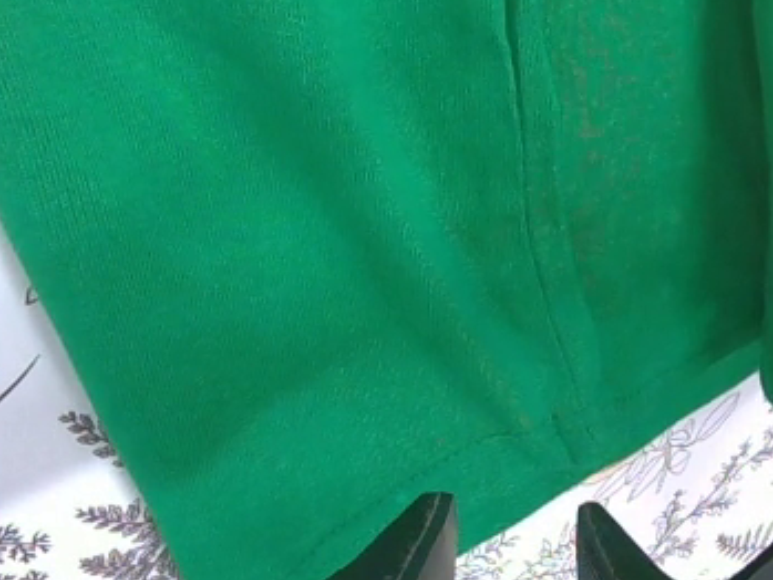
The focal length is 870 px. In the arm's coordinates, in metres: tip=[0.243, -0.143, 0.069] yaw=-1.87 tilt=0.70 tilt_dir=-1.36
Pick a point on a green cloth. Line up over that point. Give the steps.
Green cloth: at (404, 182)
Going straight down, the gripper lands at: (364, 390)
Offset right in the picture ≈ 0.012 m
Offset up in the picture ≈ 0.043 m
Picture right, in the arm's axes = (cos(yaw), sin(yaw)) = (cos(-1.87), sin(-1.87)) = (-0.295, -0.956)
Picture up, in the arm's axes = (-sin(yaw), cos(yaw)) = (0.956, -0.295)
Move = offset right × picture right + offset up × picture up = 0.012 × (-0.295, -0.956) + 0.043 × (0.956, -0.295) = (0.038, -0.024) m
New position = tip + move = (0.243, -0.143) + (0.038, -0.024) = (0.281, -0.167) m
Distance to move = √(0.038² + (-0.024)²) = 0.045 m
Lined up already (within 0.02 m)? 0.045 ≥ 0.02, so no
